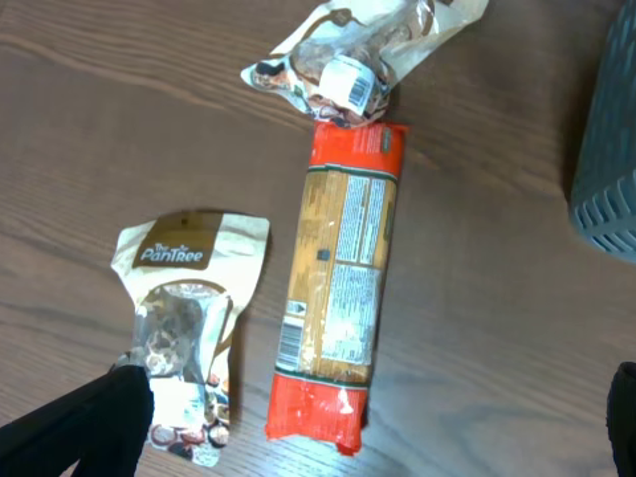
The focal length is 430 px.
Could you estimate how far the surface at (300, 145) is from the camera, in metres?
0.426
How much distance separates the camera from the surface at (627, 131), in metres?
0.238
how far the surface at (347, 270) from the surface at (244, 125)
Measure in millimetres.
187
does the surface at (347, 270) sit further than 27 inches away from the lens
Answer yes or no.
No
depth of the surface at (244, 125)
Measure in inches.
17.3
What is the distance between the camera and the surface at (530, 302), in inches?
14.5
